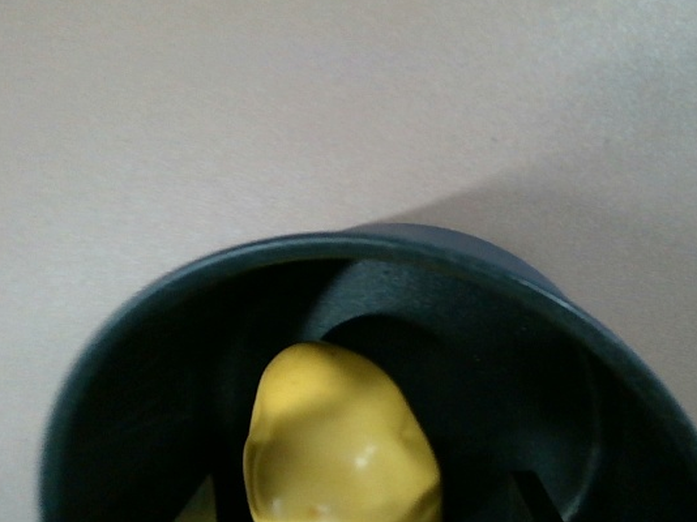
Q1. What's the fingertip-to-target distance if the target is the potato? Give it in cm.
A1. The straight-line distance between the gripper tips and the potato is 1.7 centimeters.

